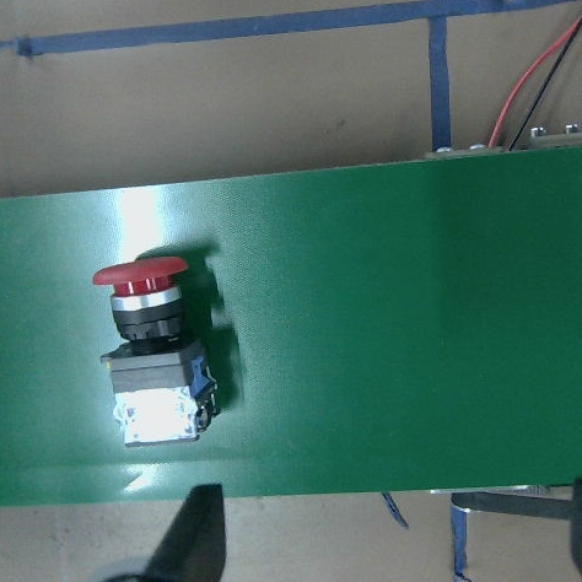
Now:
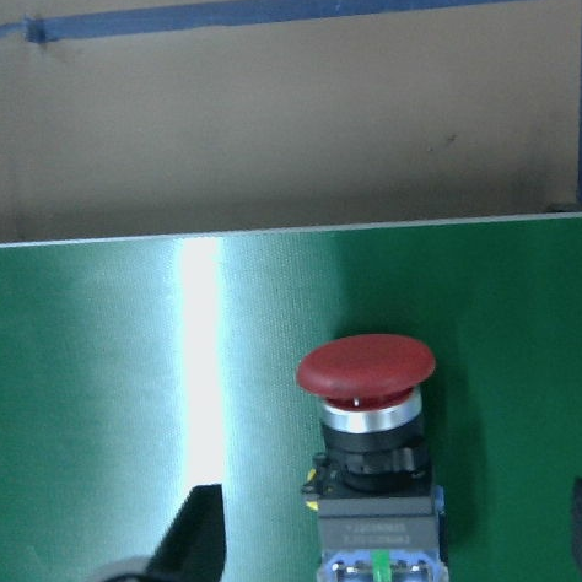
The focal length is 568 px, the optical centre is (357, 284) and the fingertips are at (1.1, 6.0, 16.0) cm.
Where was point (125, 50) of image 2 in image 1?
[95, 62]
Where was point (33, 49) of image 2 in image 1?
[22, 61]
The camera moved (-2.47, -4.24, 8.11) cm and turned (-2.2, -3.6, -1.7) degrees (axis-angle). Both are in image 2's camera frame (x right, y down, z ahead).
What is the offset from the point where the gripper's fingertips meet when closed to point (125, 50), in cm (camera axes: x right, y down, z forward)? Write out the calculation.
In image 1: (95, 62)
Lens distortion: small
Corrected for the turn = (95, 62) rotated by (2.2, 3.6, 1.7) degrees = (140, 36)
Parallax in x = 140 - 125 = 15 px
Pixels from centre = 140 - 357 = -217 px
Depth = (focal length * move right - pixels from centre * move ahead) / parallax = (568 * (-2.47) - (-217) * 8.11) / 15 = (-1402.96 - (-1759.87)) / 15 = 356.91 / 15 = 23.8 cm
Right of the camera = (x - centre x) * depth / focal length = (125 - 357) * 23.8 / 568 = -9.7 cm
Down from the camera = (y - centre y) * depth / focal length = (50 - 284) * 23.8 / 568 = -9.8 cm
Offset = (right, down, depth) - fingertips = (-9.7, -9.8, 23.8) - (1.1, 6.0, 16.0) = (-10.8, -15.8, 7.8) cm
Between the fingers? no
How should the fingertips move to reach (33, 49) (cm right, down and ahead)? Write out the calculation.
In image 1: (22, 61)
Lens distortion: small
Corrected for the turn = (22, 61) rotated by (2.2, 3.6, 1.7) degrees = (70, 34)
Parallax in x = 70 - 33 = 37 px
Pixels from centre = 70 - 357 = -287 px
Depth = (focal length * move right - pixels from centre * move ahead) / parallax = (568 * (-2.47) - (-287) * 8.11) / 37 = (-1402.96 - (-2327.57)) / 37 = 924.61 / 37 = 25.0 cm
Right of the camera = (x - centre x) * depth / focal length = (33 - 357) * 25.0 / 568 = -14.3 cm
Down from the camera = (y - centre y) * depth / focal length = (49 - 284) * 25.0 / 568 = -10.3 cm
Offset = (right, down, depth) - fingertips = (-14.3, -10.3, 25.0) - (1.1, 6.0, 16.0) = (-15.4, -16.3, 9.0) cm
Between the fingers? no
